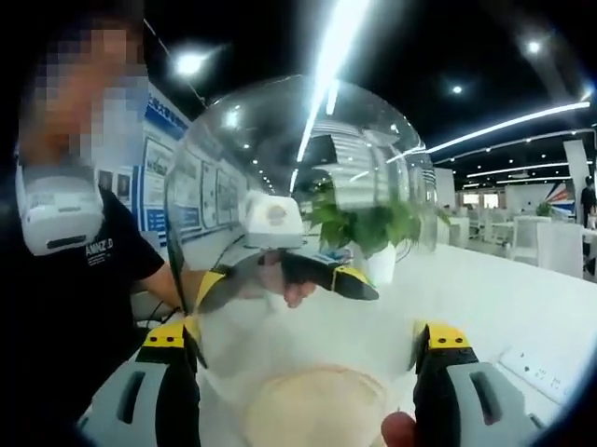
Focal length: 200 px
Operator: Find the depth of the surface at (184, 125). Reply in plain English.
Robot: Its depth is about 2.14 meters.
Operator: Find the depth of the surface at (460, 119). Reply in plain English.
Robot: Its depth is about 2.20 meters.
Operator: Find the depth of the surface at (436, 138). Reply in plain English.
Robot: Its depth is about 3.05 meters.
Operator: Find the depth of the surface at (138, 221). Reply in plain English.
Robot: Its depth is about 1.35 meters.
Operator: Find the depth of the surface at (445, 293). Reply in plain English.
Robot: Its depth is about 0.39 meters.
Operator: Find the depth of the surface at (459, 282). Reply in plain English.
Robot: Its depth is about 0.43 meters.
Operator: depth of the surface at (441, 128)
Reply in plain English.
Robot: That's 2.68 meters.
